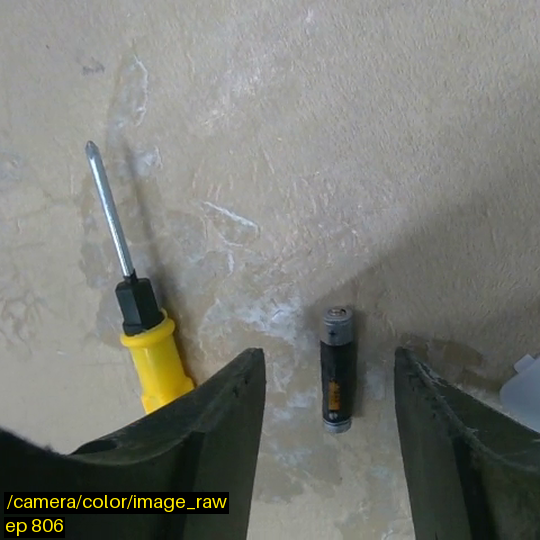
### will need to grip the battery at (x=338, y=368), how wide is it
Approximately 1.1 cm

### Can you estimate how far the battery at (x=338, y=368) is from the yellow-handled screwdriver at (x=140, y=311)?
Approximately 7.3 cm

